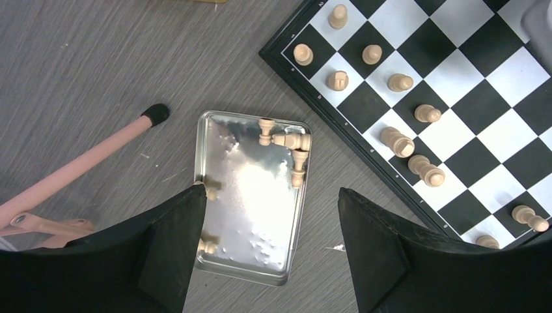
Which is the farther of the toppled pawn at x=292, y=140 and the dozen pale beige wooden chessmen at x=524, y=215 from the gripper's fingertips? The dozen pale beige wooden chessmen.
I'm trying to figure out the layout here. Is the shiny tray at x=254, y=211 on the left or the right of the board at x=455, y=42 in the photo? Left.
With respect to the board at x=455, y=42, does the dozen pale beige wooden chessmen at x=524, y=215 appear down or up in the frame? Down.
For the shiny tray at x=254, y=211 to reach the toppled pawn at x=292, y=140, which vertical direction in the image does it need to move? Up.
